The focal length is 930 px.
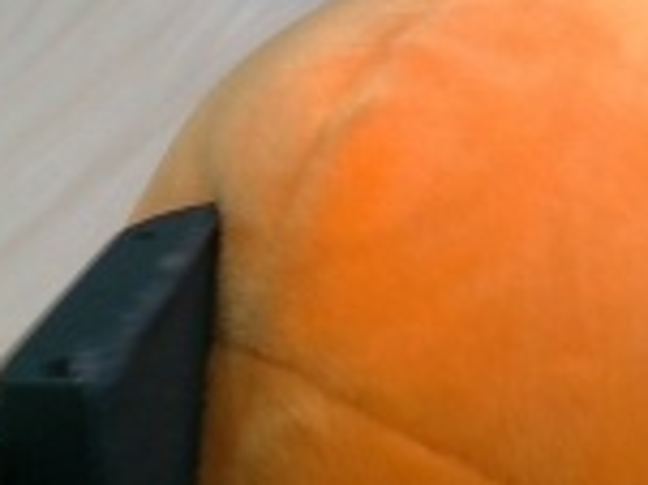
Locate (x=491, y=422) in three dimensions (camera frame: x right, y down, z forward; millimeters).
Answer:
(14, 15, 76)

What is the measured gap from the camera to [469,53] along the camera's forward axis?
0.277ft

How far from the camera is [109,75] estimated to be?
0.953 ft

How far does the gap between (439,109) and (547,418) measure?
28 millimetres

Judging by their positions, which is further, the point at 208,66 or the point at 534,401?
the point at 208,66

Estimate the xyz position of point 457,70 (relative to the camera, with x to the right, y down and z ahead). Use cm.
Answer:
(1.2, -1.6, 8.4)

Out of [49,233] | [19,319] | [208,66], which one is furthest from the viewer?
[208,66]

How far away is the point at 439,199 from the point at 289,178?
0.048 ft

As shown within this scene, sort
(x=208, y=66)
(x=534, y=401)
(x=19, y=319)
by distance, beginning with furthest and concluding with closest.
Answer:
1. (x=208, y=66)
2. (x=19, y=319)
3. (x=534, y=401)

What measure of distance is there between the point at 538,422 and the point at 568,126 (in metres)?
0.03

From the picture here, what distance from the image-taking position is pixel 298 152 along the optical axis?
86 mm

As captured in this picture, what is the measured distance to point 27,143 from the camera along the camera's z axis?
0.882ft

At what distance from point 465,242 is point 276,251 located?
1.8cm

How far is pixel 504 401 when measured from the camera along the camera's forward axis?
7.7 centimetres

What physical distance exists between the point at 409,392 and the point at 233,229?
0.079ft

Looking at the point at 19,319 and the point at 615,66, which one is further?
the point at 19,319

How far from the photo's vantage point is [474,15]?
87 mm

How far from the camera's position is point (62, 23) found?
317 mm

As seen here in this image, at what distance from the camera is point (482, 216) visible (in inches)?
3.14

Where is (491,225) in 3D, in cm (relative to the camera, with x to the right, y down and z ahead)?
(1.5, -0.2, 8.0)

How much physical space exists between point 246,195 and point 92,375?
2.8cm

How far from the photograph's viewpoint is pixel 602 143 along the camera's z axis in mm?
80

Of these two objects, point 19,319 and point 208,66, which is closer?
point 19,319
